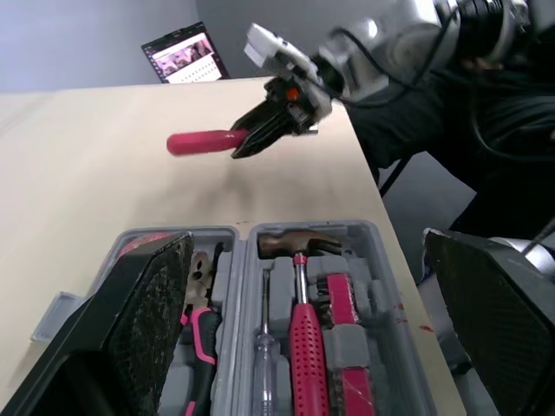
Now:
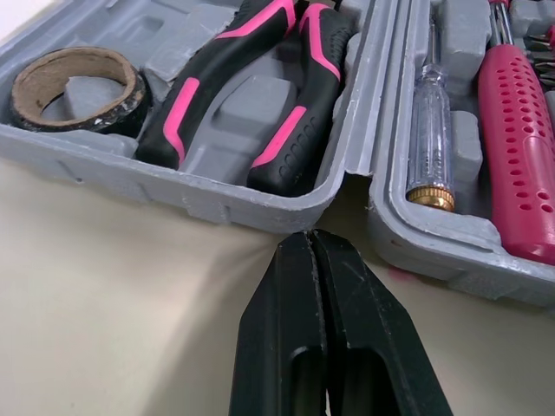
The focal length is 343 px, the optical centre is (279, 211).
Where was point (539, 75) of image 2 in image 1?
[321, 317]
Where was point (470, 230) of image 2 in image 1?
out of view
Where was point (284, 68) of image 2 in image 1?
[186, 350]
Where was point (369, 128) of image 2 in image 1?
[226, 405]
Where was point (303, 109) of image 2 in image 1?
[194, 403]
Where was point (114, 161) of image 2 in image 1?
out of view
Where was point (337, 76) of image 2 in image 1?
[212, 362]
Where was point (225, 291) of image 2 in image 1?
out of view
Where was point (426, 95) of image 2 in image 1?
[259, 360]
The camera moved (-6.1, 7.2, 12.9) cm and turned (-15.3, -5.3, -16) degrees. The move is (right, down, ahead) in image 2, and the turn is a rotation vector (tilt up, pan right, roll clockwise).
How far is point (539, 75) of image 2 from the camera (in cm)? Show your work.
Same point in image 1: (321, 317)
Lens distortion: small
Without the rotation = (321, 317) rotated by (15.3, 5.3, 16) degrees = (333, 235)
Shift in x = 333 - 539 = -206 px
Pixels from centre = 333 - 279 = 54 px
Depth = (focal length × move right - pixels from centre × move ahead) / shift = (343 × (-6.1) - 54 × 12.9) / (-206) = (-2092.3 - 696.6) / (-206) = -2788.9 / (-206) = 13.5 cm
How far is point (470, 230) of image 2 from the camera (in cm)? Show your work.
Same point in image 1: out of view, so can't triangulate
Depth by eye ≈ 8.2 cm
